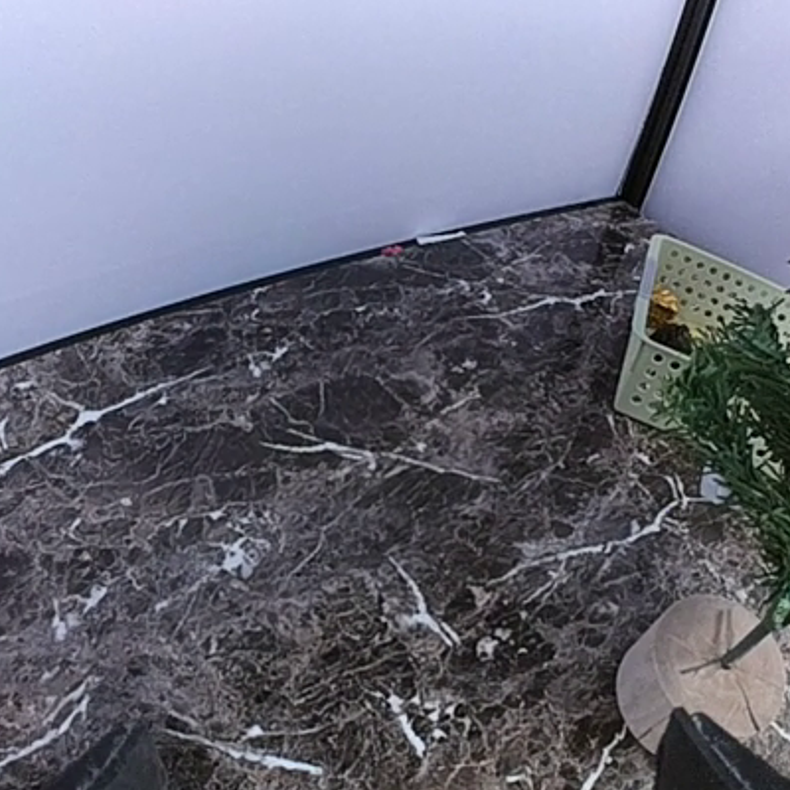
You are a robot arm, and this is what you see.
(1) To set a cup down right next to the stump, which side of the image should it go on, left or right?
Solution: right
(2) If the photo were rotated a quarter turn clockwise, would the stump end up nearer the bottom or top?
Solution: bottom
